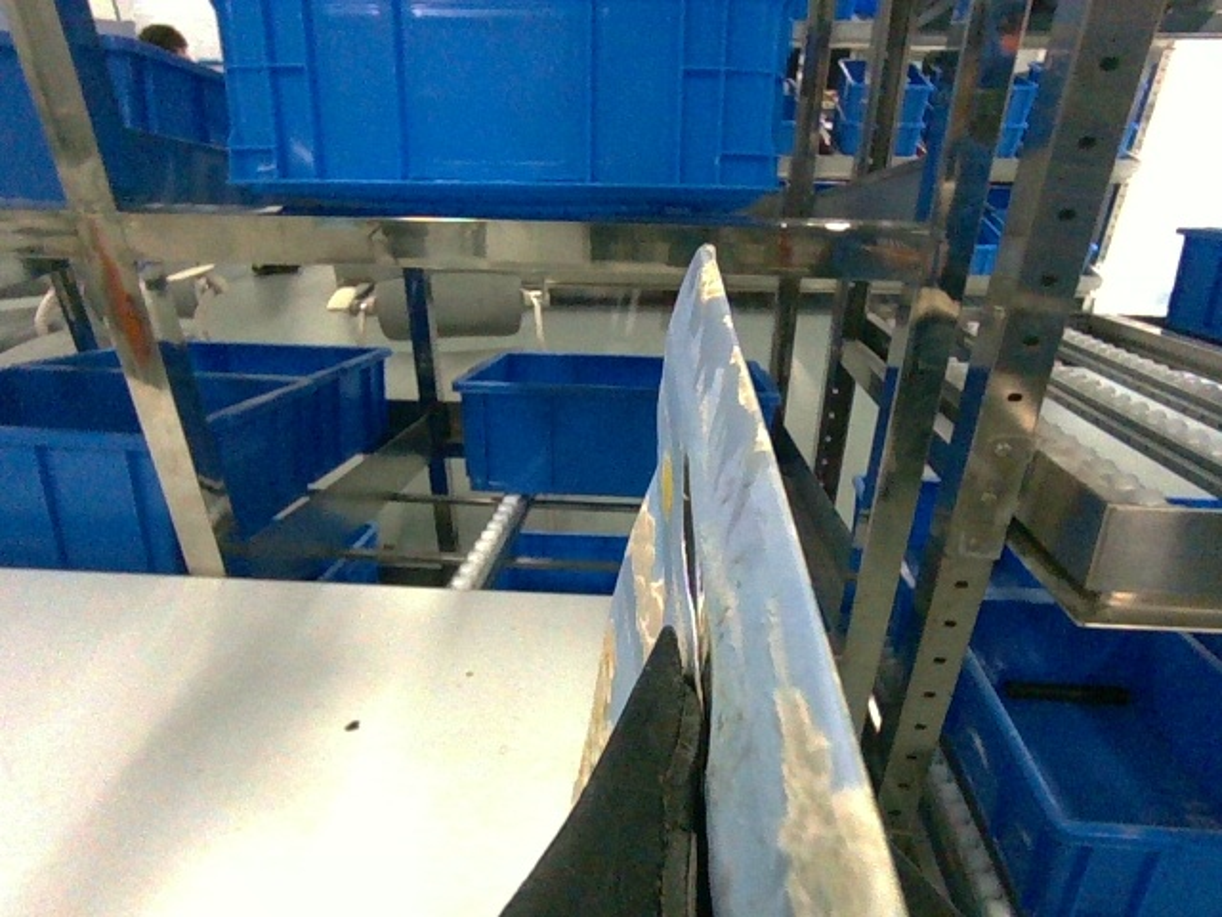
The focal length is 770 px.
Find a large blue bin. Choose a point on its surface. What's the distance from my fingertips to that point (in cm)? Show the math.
Where the fingertips would meet: at (695, 649), depth ≈ 10.1 cm
Large blue bin: at (430, 106), depth ≈ 53.4 cm
Ahead = object depth − fingertip depth = 53.4 − 10.1 = 43.3 cm
Right of the fingertips ≈ -14.6 cm
Down from the fingertips ≈ -28.1 cm
Total distance = √(ahead² + right² + down²) = √(43.3² + (-14.6)² + (-28.1)²) = 53.6 cm
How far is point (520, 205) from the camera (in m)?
0.575
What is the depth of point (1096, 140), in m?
0.531
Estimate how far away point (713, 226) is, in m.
0.552
